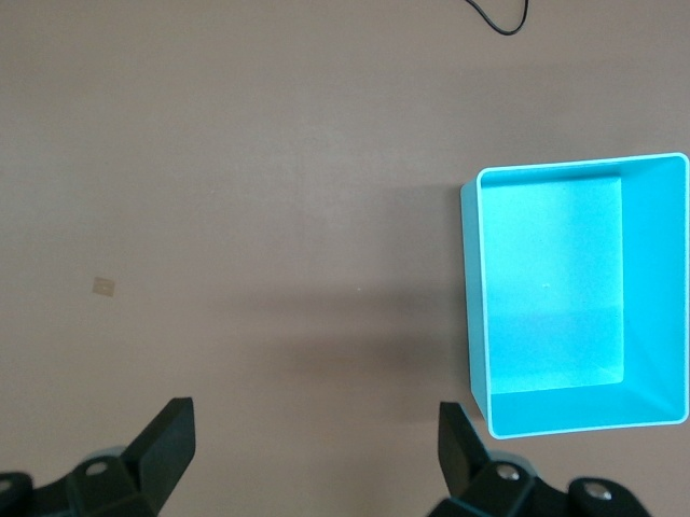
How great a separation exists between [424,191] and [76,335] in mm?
524

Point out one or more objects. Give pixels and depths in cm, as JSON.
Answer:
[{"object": "bin", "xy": [474, 291], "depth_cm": 52.4}]

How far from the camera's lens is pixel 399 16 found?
1.781 feet

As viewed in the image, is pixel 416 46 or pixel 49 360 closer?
pixel 416 46

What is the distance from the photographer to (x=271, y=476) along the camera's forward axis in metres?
0.60

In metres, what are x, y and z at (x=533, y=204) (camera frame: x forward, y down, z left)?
(0.565, -0.076, -0.252)

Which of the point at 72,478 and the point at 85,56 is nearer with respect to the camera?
the point at 72,478

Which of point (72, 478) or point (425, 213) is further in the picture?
point (425, 213)

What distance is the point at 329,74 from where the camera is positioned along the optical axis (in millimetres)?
549

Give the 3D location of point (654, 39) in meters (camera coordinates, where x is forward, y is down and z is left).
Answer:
(0.548, -0.293, -0.407)

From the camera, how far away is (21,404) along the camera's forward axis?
58.9cm

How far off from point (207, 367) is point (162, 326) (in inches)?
3.35

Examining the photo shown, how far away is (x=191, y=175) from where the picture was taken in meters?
0.56

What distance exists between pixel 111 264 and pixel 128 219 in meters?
0.07

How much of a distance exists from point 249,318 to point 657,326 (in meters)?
0.53

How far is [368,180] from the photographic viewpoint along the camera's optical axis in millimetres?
563

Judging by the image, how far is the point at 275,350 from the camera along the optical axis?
584 mm

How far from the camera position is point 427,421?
0.60 metres
